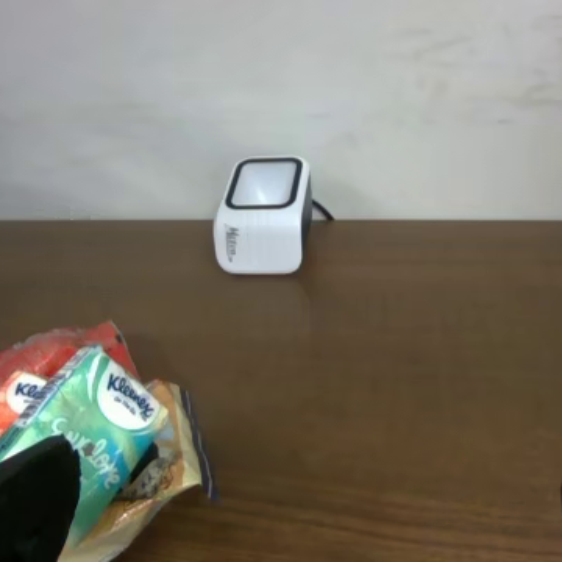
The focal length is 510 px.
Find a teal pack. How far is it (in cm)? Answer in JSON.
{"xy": [92, 406], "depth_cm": 23.4}
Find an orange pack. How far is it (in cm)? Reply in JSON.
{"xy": [2, 411], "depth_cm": 25.4}
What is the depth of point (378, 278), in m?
0.505
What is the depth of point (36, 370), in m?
0.322
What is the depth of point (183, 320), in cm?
46.3
